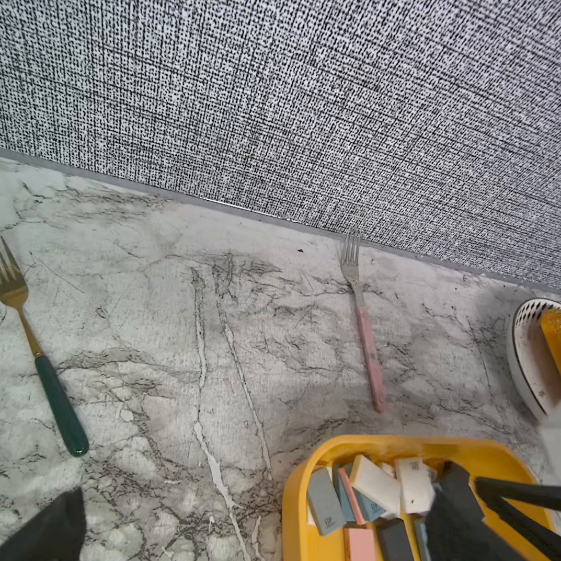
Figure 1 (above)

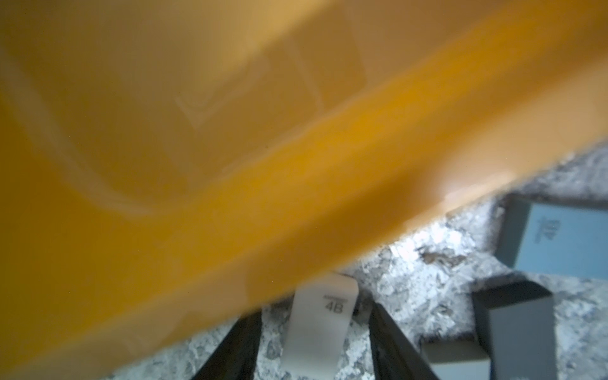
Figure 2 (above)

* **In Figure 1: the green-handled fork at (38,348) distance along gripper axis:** 18.2 centimetres
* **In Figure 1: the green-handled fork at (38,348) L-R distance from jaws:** Left by 17.3 centimetres
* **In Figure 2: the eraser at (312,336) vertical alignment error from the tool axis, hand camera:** Down by 0.1 centimetres
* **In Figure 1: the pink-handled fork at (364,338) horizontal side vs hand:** Right
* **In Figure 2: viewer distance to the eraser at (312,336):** 8.8 centimetres
